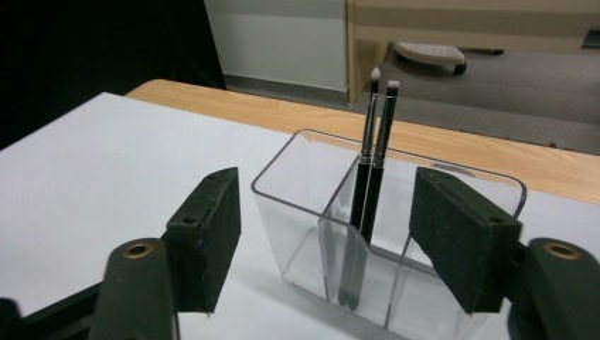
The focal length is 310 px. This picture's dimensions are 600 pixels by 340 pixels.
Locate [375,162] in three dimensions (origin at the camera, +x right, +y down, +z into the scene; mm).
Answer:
(43, -4, 174)

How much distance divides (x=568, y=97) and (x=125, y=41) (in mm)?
1978

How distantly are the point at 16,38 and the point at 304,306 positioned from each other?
4.411 feet

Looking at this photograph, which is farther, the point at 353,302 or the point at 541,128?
the point at 541,128

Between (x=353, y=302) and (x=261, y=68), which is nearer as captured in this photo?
(x=353, y=302)

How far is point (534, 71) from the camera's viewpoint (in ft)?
5.172

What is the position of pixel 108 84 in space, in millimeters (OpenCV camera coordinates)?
(-821, -367, 1314)

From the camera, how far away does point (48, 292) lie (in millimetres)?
250

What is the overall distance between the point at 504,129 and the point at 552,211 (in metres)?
1.236

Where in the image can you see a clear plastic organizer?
[333,234]

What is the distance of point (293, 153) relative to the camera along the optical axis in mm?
194

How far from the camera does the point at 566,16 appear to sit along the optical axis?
0.975 meters

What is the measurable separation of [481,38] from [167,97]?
1.138 metres

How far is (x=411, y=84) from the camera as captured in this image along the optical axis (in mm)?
1627

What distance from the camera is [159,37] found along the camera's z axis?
1.369 metres

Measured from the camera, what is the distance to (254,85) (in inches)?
68.99

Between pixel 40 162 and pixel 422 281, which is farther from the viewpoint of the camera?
pixel 40 162

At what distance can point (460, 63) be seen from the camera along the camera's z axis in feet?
5.165
